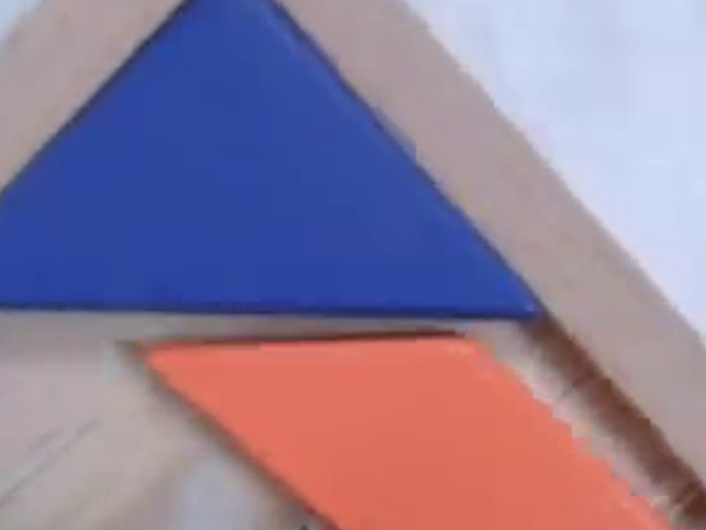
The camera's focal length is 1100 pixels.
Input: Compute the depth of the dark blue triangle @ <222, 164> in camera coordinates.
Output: 11.1 cm
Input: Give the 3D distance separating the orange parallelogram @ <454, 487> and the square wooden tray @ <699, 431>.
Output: 2.6 cm
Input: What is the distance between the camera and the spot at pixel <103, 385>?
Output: 12.0 cm
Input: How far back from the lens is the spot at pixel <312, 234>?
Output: 11.1 cm
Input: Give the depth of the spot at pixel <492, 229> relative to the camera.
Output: 11.1 cm
